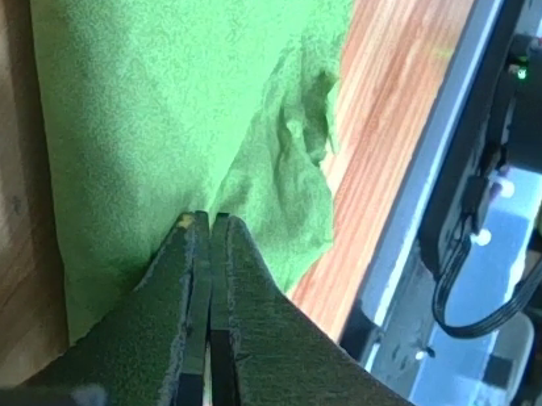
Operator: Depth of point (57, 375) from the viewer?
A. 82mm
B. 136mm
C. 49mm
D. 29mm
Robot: A
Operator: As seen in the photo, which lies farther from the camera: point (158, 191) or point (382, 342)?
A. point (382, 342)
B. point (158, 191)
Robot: A
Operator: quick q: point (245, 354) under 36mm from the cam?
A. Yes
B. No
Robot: B
